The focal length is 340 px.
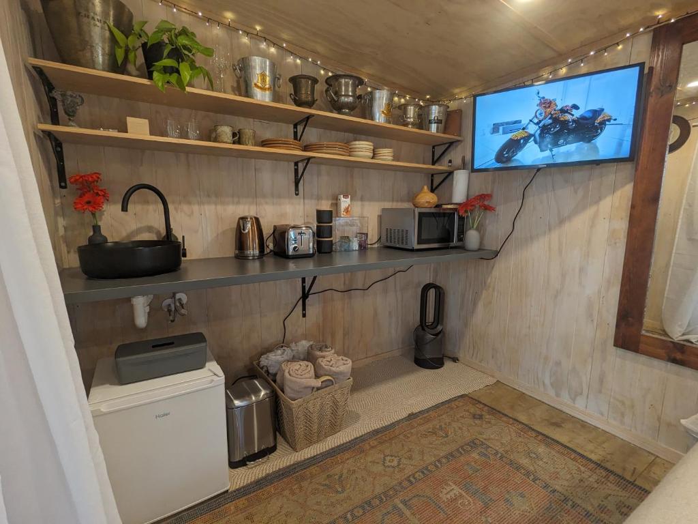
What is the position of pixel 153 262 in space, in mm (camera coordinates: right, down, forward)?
(-767, 1, 1329)

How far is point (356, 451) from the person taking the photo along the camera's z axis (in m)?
1.70

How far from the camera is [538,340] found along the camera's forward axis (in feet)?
7.16

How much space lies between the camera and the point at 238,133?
1716mm

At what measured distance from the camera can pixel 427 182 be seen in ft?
8.93

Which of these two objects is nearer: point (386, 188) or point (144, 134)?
point (144, 134)

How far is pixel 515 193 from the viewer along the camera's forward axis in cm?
223

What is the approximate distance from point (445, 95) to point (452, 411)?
2.20 meters

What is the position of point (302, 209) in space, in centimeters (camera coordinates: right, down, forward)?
(-30, -33, 215)

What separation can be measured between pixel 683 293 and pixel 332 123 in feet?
6.49

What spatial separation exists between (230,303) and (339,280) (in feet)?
2.51

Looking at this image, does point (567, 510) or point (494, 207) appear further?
point (494, 207)

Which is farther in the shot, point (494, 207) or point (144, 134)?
point (494, 207)

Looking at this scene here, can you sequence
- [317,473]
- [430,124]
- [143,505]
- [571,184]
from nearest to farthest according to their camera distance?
1. [143,505]
2. [317,473]
3. [571,184]
4. [430,124]

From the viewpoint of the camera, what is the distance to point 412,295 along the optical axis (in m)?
2.81

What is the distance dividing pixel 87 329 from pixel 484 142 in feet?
7.75

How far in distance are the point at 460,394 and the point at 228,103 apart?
7.10 feet

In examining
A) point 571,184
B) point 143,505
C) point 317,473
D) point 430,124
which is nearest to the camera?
point 143,505

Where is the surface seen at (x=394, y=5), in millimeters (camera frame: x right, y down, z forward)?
(200, -1130, 1499)

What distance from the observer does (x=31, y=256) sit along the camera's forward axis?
2.01ft

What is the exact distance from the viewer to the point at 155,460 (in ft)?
4.23

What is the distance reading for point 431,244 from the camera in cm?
230

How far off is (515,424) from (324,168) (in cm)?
191
